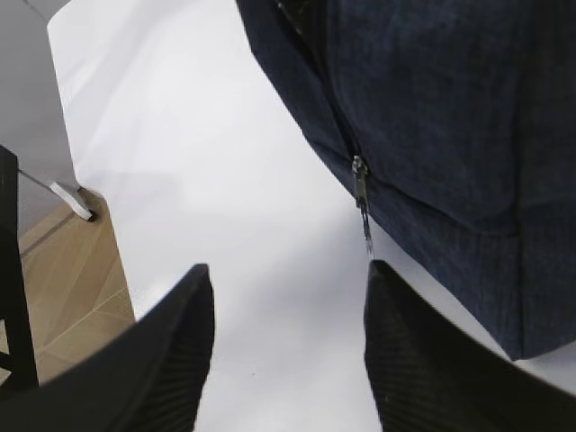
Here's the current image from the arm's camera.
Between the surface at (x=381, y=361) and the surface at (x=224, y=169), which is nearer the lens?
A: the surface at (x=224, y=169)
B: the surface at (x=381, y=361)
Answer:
B
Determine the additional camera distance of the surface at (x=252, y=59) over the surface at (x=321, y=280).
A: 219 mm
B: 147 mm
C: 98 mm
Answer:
B
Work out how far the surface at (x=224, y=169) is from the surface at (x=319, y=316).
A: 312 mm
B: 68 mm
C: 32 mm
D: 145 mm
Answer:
D
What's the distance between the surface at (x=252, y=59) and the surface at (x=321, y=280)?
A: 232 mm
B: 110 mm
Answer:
A
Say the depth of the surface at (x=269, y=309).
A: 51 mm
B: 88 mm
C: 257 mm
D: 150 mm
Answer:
C
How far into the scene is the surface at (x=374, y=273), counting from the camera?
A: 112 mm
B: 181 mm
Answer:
A
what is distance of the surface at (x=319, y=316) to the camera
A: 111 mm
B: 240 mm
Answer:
B
